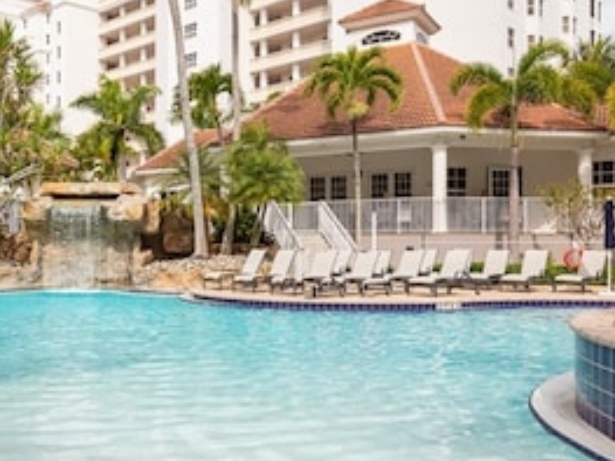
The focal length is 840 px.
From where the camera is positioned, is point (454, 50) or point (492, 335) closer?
point (492, 335)

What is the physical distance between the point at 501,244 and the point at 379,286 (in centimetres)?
771

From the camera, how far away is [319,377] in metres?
9.67

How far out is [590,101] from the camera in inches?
1055

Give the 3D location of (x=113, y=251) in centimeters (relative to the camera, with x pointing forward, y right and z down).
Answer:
(2518, -594, 65)

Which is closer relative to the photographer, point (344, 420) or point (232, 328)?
point (344, 420)

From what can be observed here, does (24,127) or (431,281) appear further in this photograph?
(24,127)

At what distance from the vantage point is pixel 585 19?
6185 centimetres

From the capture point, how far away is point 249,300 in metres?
18.5

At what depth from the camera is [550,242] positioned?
27.3 metres

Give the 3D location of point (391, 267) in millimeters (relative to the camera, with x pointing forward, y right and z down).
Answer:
(20462, 1902, 862)

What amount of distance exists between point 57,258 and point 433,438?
1960cm

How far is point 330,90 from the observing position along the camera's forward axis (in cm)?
2729

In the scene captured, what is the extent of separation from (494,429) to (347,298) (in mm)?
11435

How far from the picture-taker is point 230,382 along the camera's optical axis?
927 centimetres

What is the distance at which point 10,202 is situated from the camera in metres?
26.6

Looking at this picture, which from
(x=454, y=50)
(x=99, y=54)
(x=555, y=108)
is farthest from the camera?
(x=99, y=54)

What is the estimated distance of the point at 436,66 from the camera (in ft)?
109

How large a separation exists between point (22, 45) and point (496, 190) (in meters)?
17.8

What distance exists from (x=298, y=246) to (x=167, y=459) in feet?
60.5

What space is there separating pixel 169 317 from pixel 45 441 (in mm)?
10213

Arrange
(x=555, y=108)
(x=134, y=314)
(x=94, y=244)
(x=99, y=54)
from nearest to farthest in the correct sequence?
(x=134, y=314) < (x=94, y=244) < (x=555, y=108) < (x=99, y=54)

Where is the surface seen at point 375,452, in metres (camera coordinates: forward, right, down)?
(6.47, 0.47, 1.64)
